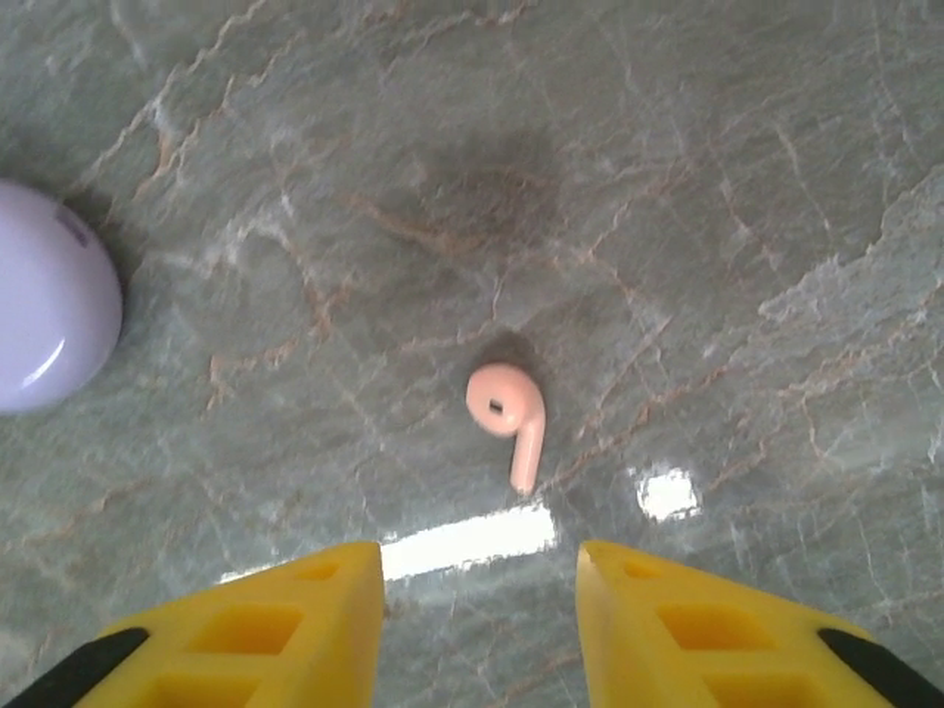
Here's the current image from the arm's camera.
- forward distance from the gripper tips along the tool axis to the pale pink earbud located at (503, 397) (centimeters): 4.0
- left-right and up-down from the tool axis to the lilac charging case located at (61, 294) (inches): left 3.3 / up 1.3
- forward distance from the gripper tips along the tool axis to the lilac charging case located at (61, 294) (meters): 0.039
